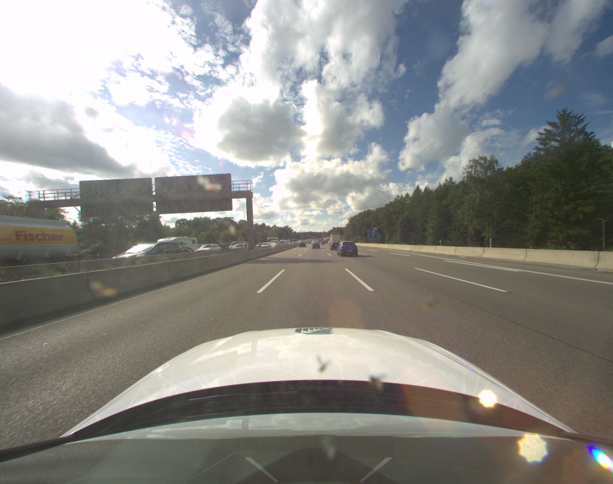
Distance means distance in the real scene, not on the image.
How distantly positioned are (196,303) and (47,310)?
309cm

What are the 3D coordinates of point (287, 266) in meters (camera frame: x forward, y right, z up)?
(14.49, -1.47, -1.64)

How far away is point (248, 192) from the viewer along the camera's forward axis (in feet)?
82.1

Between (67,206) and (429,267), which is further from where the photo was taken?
(67,206)

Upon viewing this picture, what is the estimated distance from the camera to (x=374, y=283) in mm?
8252

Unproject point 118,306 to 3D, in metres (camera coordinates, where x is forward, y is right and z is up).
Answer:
(5.76, -4.82, -1.63)

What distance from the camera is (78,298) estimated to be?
19.5 feet

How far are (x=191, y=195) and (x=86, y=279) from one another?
2093cm

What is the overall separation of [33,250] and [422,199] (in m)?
85.8

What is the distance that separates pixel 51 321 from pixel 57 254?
603 inches

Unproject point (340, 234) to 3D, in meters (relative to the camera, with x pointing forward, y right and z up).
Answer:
(78.50, 10.25, 2.14)

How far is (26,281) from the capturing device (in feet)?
16.3

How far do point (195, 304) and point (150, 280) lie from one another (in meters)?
4.08

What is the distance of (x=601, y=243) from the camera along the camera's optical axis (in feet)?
113

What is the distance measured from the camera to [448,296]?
603 centimetres

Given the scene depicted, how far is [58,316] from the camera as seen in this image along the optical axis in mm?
5070

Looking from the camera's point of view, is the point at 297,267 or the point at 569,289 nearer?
the point at 569,289

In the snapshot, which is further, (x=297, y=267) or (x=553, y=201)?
(x=553, y=201)

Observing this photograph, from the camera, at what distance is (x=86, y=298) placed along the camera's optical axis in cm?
607

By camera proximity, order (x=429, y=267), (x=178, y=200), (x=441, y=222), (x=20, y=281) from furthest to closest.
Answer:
(x=441, y=222), (x=178, y=200), (x=429, y=267), (x=20, y=281)

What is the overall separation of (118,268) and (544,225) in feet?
183

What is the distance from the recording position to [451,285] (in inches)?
296

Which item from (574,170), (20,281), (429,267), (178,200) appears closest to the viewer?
(20,281)
